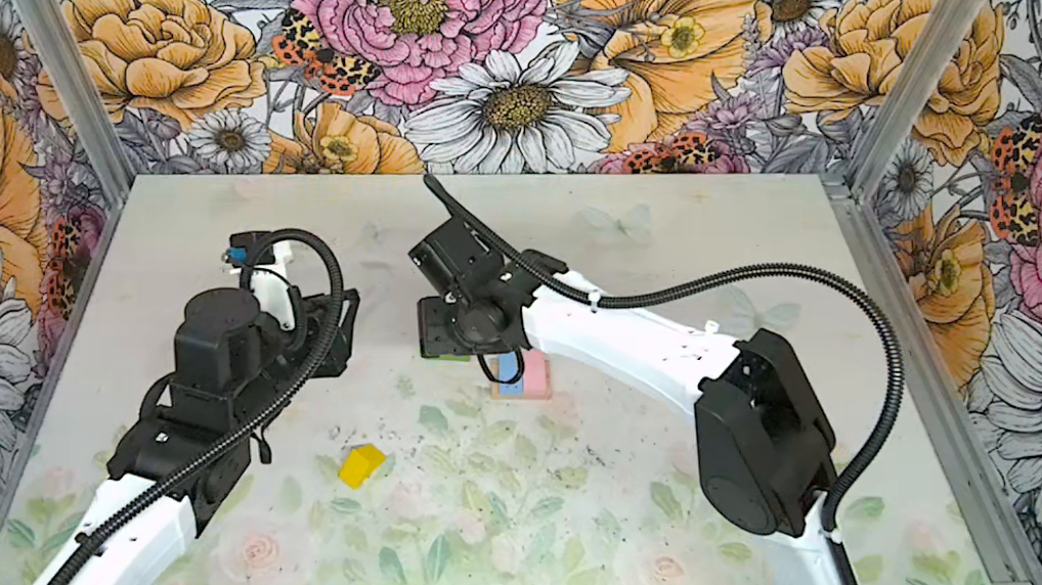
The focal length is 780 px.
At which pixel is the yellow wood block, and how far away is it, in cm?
(365, 460), 91.9 cm
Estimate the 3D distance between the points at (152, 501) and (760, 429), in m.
0.41
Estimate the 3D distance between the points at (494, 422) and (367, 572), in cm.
23.1
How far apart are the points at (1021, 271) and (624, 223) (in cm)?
49.6
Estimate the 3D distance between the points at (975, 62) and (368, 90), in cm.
81.8
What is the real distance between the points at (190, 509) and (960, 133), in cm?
106.0
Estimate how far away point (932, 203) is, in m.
1.11
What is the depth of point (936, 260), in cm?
111.0
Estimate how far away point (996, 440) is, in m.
0.99
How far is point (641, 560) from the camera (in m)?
0.86
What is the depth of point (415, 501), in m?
0.90
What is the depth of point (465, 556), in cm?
86.3
